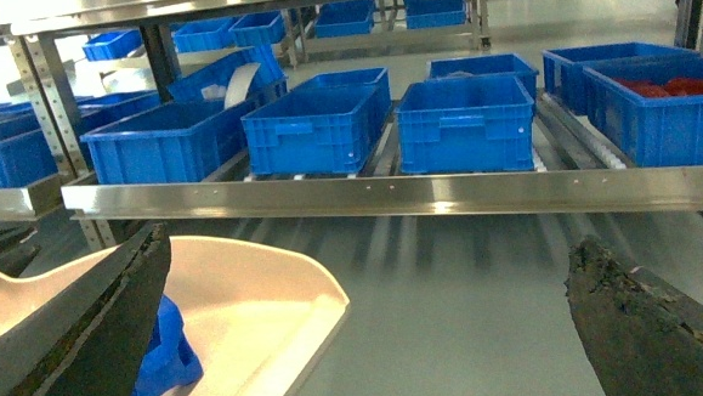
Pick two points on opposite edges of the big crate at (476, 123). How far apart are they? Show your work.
Physical size ≈ 30.5 cm
Edges: (399, 126), (531, 122)
Size in pixels = sqrt((531 - 399)^2 + (126 - 122)^2) = 132 px
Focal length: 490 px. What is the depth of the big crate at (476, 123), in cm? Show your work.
Depth = focal length * physical size / size in pixels = 490 * 30.5 / 132 = 113.2 cm
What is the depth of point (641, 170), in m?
1.061
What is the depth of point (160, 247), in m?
0.093
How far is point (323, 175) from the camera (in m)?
1.359
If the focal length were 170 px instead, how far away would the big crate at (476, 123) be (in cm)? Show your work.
Depth = focal length * physical size / size in pixels = 170 * 30.5 / 132 = 39.3 cm
